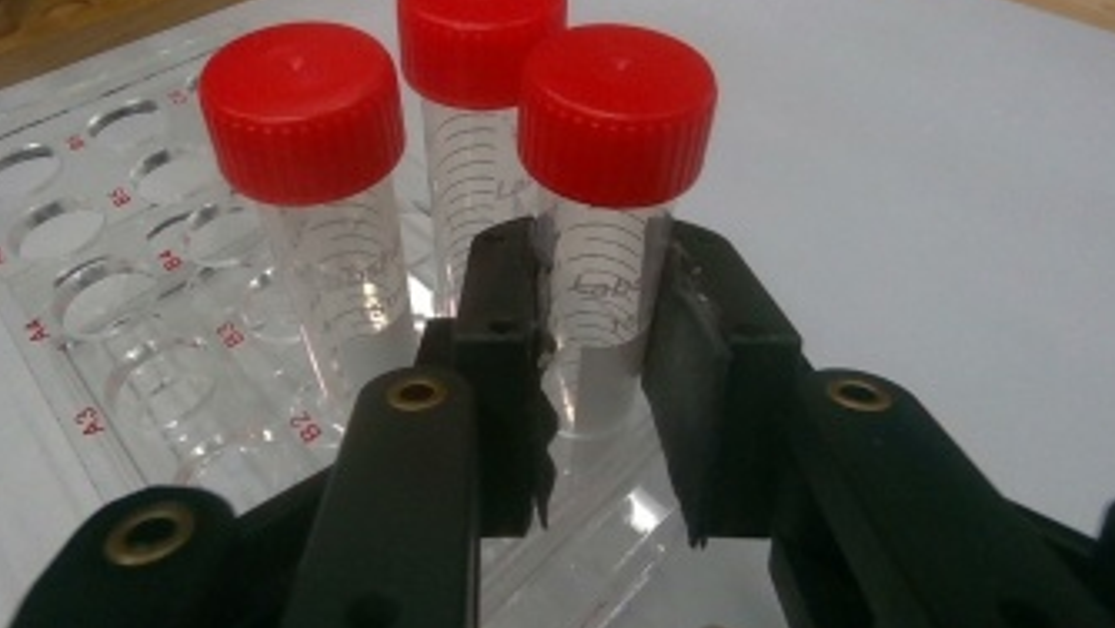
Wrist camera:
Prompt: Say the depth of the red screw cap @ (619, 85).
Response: Approx. 6.2cm

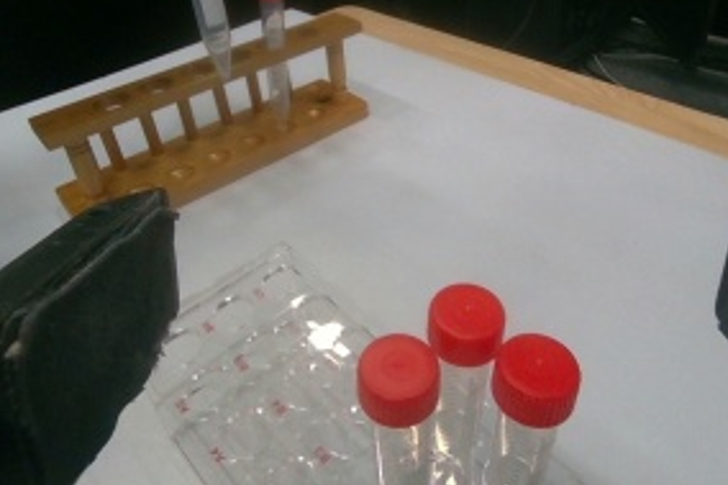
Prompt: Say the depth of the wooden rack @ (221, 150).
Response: Approx. 42.9cm

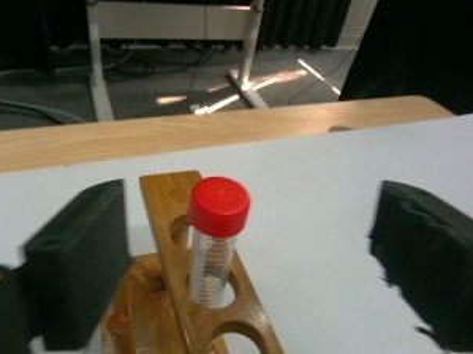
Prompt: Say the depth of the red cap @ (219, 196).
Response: Approx. 11.8cm

